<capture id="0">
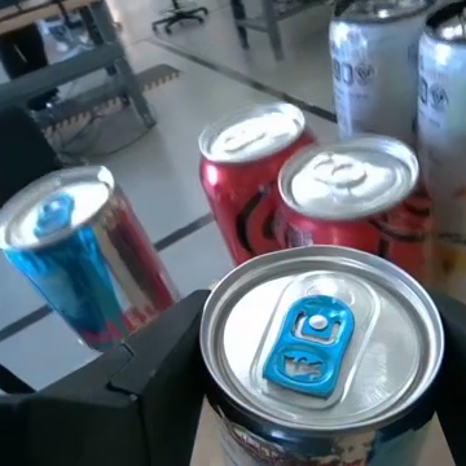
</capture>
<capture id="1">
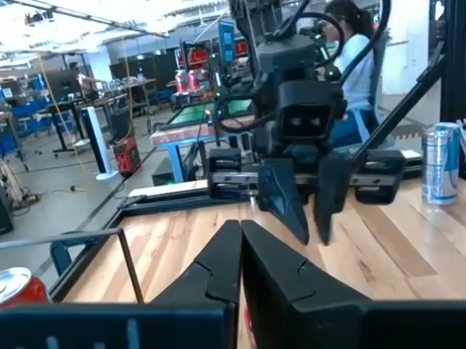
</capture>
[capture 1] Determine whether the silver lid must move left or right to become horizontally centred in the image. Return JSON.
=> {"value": "right"}
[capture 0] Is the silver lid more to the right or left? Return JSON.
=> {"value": "right"}
